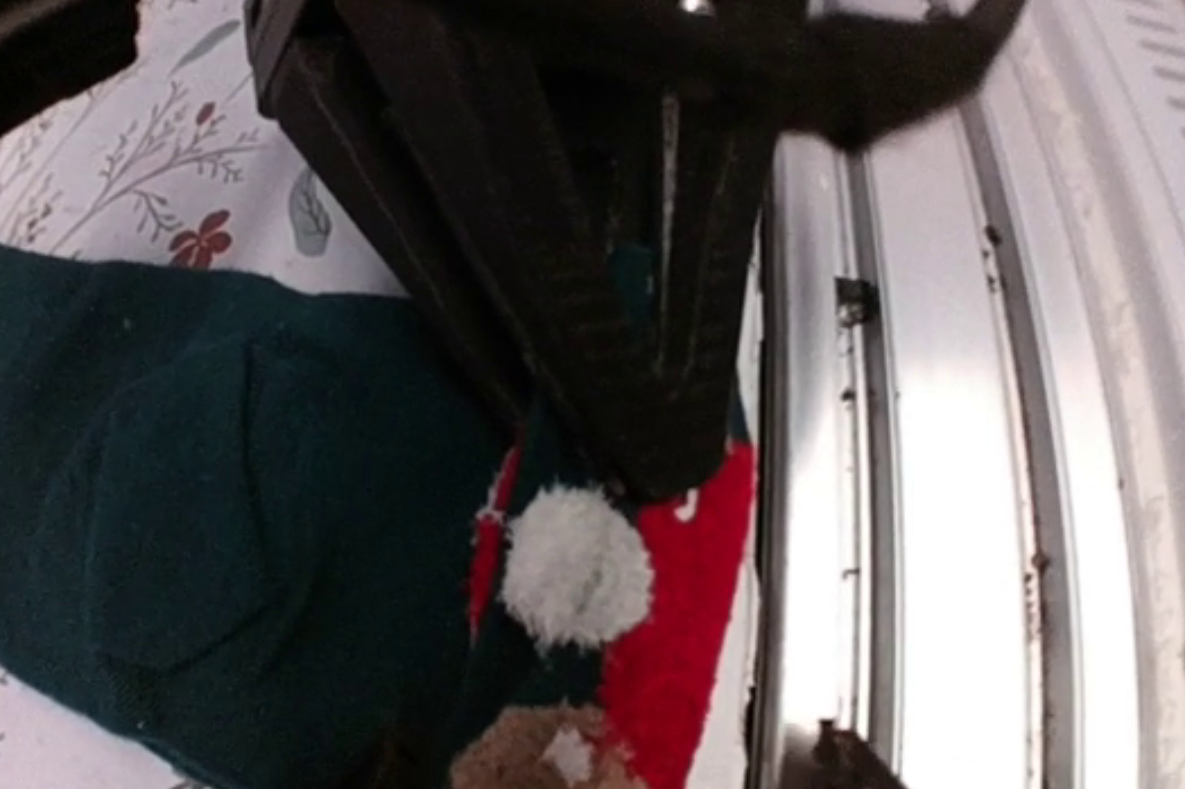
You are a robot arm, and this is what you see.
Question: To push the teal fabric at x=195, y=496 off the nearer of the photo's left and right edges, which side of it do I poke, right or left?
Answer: Right.

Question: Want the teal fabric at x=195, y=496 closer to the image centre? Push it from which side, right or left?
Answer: Left.

